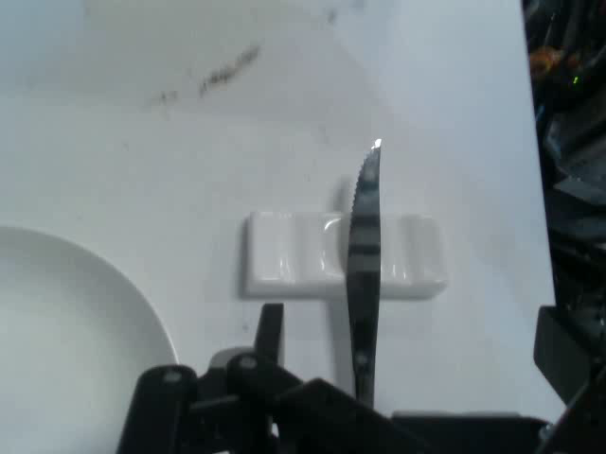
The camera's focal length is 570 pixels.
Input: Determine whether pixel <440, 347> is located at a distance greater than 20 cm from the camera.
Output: Yes.
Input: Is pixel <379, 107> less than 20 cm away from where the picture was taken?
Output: No.
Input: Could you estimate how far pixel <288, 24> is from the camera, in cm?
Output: 35.8 cm or so.
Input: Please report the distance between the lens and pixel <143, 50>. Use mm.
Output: It's about 338 mm away.
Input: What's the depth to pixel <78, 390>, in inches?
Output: The camera is 11.1 in from pixel <78, 390>.
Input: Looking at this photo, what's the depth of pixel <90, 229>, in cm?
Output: About 30.8 cm from the camera.
